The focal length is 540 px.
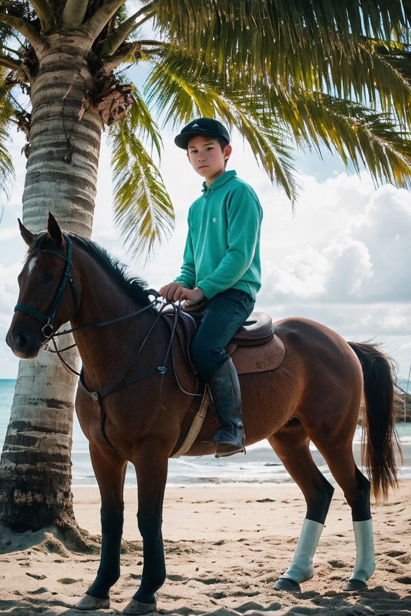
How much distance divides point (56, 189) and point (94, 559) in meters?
3.38

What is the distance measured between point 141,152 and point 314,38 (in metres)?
4.56

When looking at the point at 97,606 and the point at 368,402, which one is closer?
the point at 97,606

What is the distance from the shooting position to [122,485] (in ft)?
11.2

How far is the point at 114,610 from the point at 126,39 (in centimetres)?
591

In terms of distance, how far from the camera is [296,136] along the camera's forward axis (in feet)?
21.8

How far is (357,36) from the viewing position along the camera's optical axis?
4931 millimetres

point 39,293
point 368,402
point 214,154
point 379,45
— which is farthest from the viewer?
point 379,45

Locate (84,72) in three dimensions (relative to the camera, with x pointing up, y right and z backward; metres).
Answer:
(2.42, -1.24, -5.52)

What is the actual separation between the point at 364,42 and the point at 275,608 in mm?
4919

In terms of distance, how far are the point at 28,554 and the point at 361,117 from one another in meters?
5.86

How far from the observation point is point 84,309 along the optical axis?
318cm

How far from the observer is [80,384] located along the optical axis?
133 inches

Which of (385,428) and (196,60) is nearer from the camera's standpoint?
(385,428)

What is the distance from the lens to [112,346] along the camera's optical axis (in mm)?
3233

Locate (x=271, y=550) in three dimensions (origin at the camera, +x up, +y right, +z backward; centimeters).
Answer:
(-232, 63, -513)

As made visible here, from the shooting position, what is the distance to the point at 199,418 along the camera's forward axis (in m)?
3.39

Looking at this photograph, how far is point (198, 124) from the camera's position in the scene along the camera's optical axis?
3776 mm

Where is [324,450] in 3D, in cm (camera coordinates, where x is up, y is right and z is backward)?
(-108, 90, -408)

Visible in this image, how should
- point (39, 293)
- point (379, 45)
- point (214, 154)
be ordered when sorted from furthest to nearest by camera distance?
point (379, 45) > point (214, 154) > point (39, 293)

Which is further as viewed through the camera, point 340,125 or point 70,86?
point 340,125

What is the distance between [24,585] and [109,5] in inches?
214

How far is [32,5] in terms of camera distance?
561 centimetres
